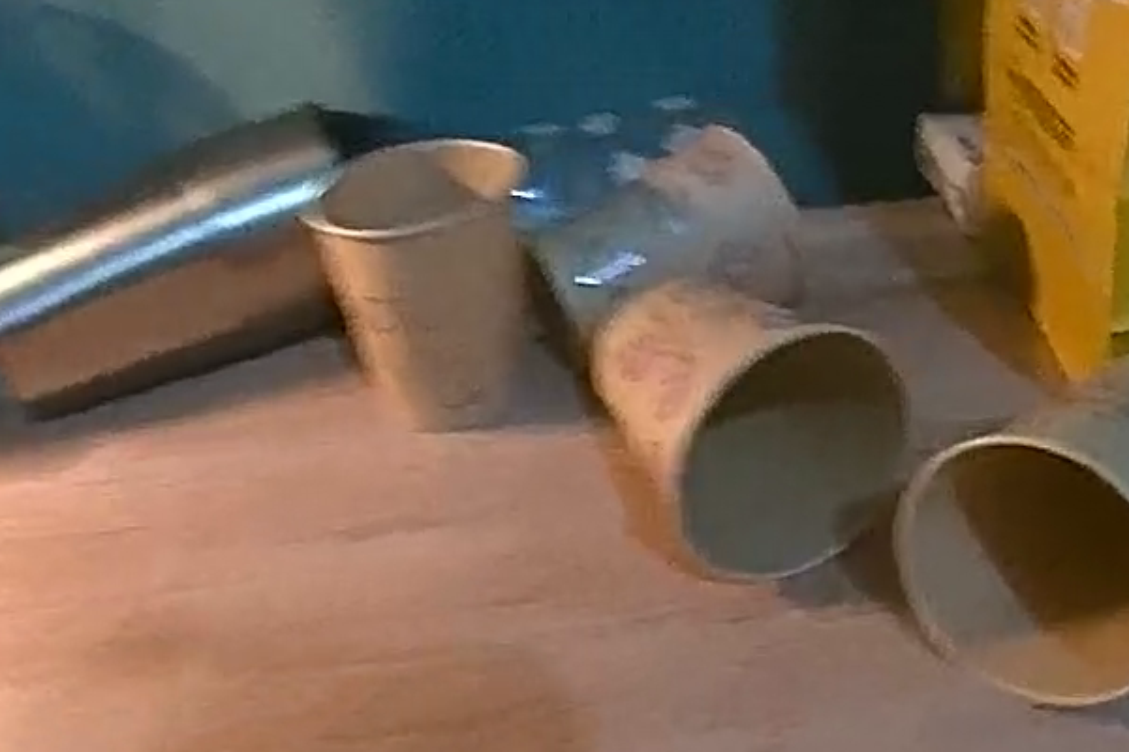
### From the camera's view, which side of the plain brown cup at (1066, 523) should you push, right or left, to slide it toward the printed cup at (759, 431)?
right

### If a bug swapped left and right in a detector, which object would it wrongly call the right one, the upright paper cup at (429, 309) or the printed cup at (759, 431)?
the upright paper cup

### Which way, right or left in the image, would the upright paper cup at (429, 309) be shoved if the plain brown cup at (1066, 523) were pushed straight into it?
left

